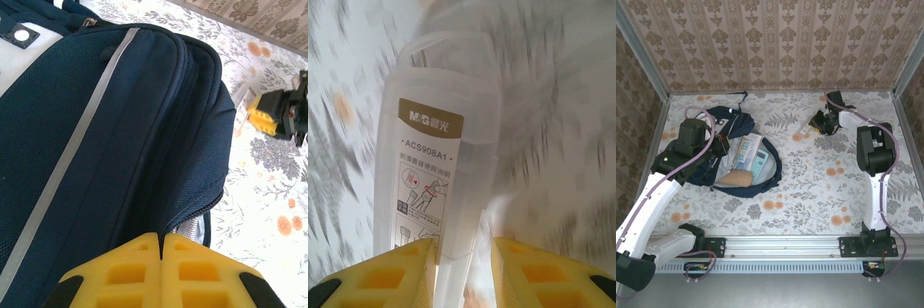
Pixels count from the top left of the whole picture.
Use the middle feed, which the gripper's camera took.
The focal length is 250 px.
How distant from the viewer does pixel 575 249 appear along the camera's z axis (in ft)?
0.271

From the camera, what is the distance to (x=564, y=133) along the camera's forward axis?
7.6 centimetres

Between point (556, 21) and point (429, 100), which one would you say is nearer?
point (556, 21)

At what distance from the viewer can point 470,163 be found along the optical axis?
0.097 meters

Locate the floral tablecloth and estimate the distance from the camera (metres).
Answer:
[587, 115], 0.071 metres

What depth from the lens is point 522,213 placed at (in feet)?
0.296

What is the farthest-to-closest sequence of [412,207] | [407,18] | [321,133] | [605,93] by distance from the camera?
[321,133]
[412,207]
[407,18]
[605,93]

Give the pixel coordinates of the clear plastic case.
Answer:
(440, 160)

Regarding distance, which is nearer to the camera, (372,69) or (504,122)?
(504,122)

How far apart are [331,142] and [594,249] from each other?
144 mm

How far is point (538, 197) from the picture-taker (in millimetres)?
85

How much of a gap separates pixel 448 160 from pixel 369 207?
0.229 ft

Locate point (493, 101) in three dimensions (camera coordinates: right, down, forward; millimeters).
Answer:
(11, -18, 86)

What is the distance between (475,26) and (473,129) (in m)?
0.035

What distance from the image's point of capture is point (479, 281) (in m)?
0.110

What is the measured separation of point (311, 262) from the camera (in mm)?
216

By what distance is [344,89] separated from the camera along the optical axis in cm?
12.9

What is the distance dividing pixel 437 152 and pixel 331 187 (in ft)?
0.324

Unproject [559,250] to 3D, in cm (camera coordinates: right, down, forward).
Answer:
(3.4, 3.3, 8.6)
